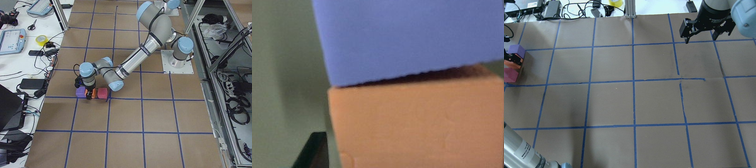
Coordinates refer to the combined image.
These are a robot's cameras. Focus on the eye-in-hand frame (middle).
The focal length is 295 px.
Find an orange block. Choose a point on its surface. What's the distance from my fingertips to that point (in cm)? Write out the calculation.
Where the fingertips would meet: pixel (415, 137), depth ≈ 15.9 cm
Orange block: pixel (421, 149), depth ≈ 10.2 cm
Ahead = object depth - fingertip depth = 10.2 - 15.9 = -5.7 cm
Right of the fingertips ≈ -0.2 cm
Down from the fingertips ≈ -1.0 cm
Distance = sqrt(ahead^2 + right^2 + down^2) = sqrt((-5.7)^2 + (-0.2)^2 + (-1.0)^2) = 5.8 cm
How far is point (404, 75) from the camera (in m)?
0.104
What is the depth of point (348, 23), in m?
0.093
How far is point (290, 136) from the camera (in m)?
0.169
